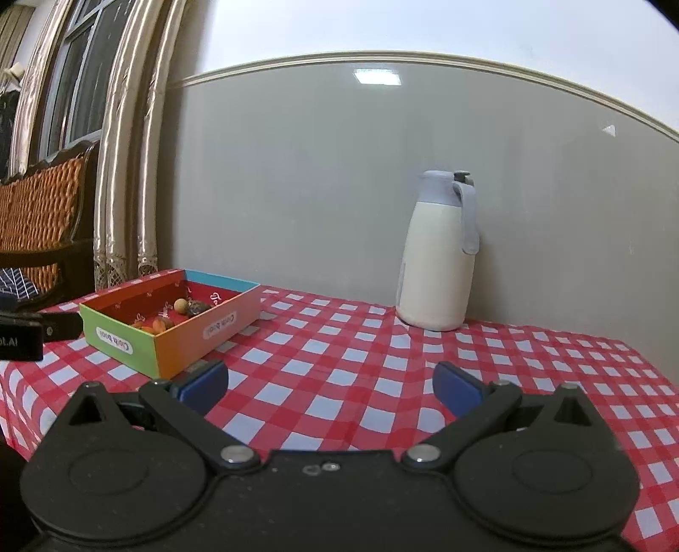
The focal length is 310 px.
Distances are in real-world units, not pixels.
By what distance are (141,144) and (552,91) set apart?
101.0cm

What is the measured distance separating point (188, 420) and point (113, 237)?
0.83 m

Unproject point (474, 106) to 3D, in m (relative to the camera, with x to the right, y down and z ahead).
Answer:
(0.290, -0.369, 0.519)

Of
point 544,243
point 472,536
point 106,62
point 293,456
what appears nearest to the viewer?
point 472,536

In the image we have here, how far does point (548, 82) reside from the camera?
17.55 inches

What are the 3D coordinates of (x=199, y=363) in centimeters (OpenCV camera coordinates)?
(-15.9, 9.0, 34.7)

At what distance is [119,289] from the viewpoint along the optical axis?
1.267 feet

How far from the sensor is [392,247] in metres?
0.64

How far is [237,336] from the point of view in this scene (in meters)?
0.43

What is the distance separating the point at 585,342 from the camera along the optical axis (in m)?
0.47

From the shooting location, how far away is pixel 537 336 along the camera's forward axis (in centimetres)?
49.8

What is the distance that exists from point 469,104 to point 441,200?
0.26 metres

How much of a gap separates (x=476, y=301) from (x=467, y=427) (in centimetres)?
60.4

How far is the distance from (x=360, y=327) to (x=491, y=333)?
23.9cm

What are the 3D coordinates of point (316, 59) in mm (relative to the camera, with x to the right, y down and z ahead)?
(-36, -523, 587)

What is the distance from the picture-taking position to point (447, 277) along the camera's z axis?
48.4 cm

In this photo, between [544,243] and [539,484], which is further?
[544,243]

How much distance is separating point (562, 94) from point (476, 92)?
8.23 inches

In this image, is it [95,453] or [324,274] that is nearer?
[95,453]

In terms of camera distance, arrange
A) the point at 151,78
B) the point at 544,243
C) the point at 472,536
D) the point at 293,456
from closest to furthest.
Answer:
1. the point at 472,536
2. the point at 293,456
3. the point at 544,243
4. the point at 151,78

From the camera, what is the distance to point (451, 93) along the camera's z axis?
52.7 centimetres

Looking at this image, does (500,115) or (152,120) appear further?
(152,120)

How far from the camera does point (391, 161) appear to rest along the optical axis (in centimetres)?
59.9
